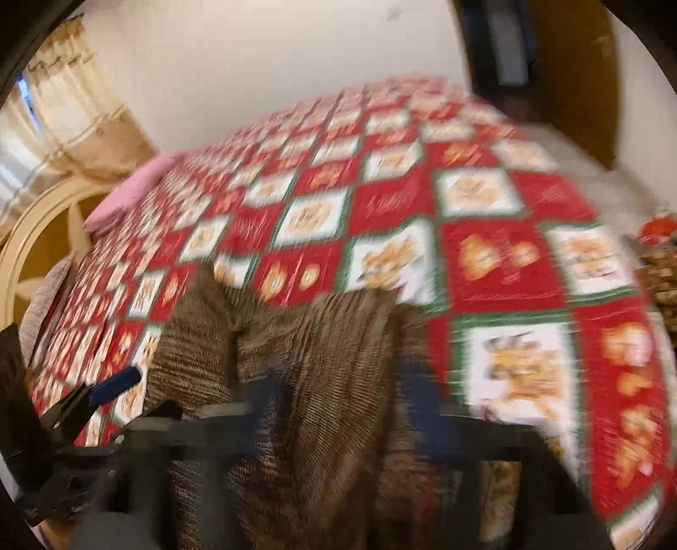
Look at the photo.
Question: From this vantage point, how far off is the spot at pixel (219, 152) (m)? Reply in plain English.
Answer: The z-distance from the camera to the spot at pixel (219, 152) is 0.767 m.

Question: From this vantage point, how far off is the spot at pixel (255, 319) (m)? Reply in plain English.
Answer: The z-distance from the camera to the spot at pixel (255, 319) is 0.204 m.

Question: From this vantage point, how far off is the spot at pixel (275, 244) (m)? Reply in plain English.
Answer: The z-distance from the camera to the spot at pixel (275, 244) is 0.282 m.

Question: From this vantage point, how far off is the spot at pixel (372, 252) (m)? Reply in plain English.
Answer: The z-distance from the camera to the spot at pixel (372, 252) is 0.227 m.

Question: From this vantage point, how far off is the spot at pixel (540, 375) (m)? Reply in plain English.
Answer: The z-distance from the camera to the spot at pixel (540, 375) is 0.121 m.

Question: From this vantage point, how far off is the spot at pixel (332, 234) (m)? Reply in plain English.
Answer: The z-distance from the camera to the spot at pixel (332, 234) is 0.261 m.

